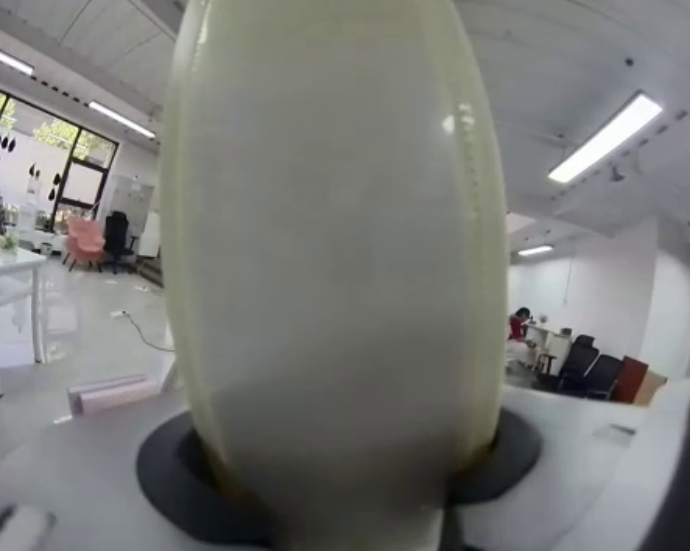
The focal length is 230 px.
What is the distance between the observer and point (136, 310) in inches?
95.49

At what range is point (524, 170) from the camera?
2.322 m

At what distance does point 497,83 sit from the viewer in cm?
130.3

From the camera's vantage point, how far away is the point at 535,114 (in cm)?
144.4

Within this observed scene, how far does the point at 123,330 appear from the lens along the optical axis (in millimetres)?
1906

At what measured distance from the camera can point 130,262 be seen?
384.3 cm
